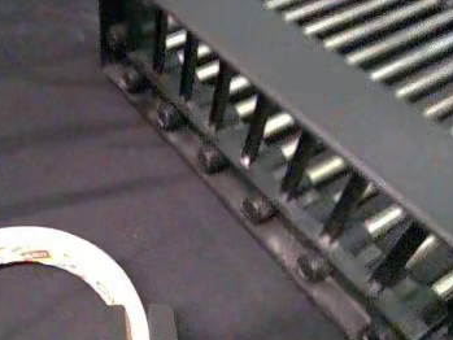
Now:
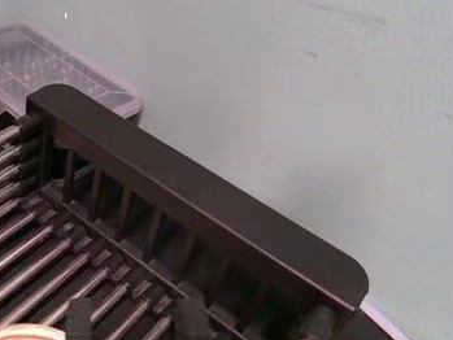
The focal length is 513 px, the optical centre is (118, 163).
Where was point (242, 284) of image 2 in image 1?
out of view
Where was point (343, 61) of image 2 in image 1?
out of view
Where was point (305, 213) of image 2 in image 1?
out of view
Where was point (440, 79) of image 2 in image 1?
out of view
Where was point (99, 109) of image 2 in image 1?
out of view
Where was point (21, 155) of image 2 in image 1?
out of view
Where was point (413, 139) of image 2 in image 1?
out of view
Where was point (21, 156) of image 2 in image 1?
out of view
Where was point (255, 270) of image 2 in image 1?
out of view
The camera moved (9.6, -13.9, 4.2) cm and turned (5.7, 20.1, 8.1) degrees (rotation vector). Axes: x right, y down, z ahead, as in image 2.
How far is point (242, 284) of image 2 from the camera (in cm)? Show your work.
In image 1: out of view, so can't triangulate
Depth ≈ 27.9 cm
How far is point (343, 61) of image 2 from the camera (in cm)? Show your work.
In image 1: out of view, so can't triangulate
Depth ≈ 28.4 cm
